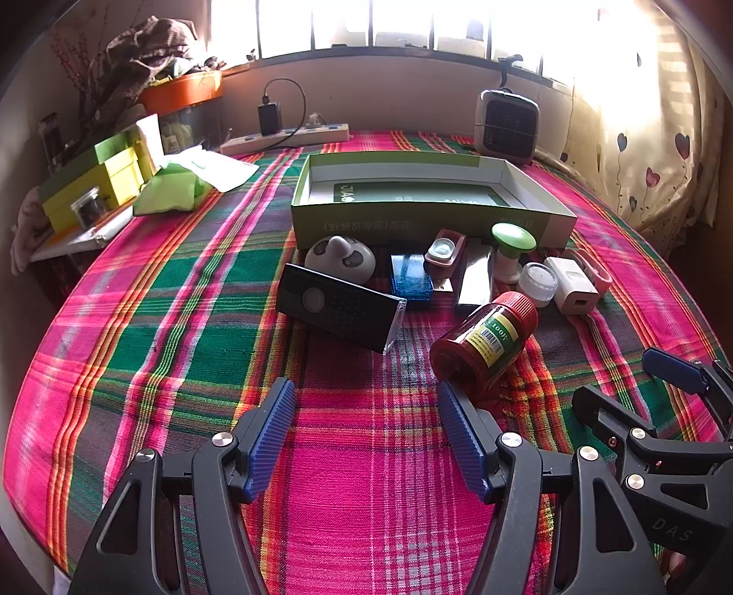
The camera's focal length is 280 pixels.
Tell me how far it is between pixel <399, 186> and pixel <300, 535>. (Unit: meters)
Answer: 0.310 m
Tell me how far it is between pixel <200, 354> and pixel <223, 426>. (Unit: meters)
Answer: 0.050 m
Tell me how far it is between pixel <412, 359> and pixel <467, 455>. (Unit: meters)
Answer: 0.065 m
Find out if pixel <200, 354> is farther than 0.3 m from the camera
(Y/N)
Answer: N
